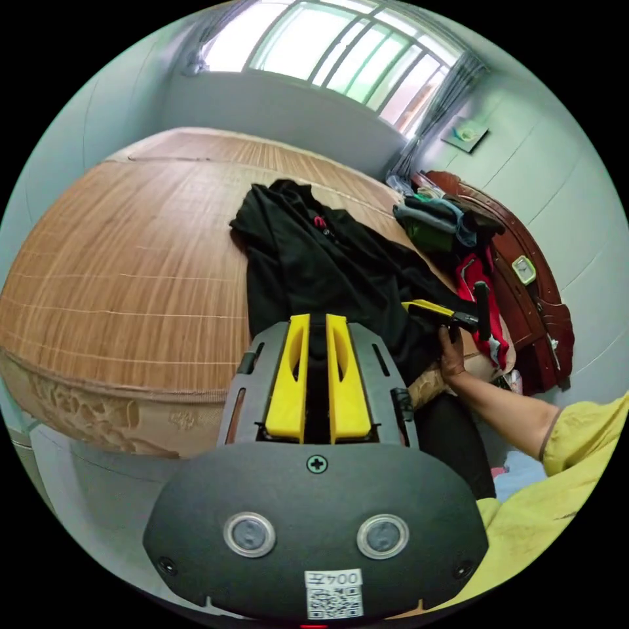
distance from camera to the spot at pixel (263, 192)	0.471 meters.
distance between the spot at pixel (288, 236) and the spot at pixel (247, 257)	0.112 meters.
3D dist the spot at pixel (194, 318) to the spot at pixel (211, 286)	0.073 meters.
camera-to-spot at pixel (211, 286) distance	0.307 meters.
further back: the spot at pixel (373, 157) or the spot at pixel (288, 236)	The spot at pixel (373, 157).
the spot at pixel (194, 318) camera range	0.265 meters.
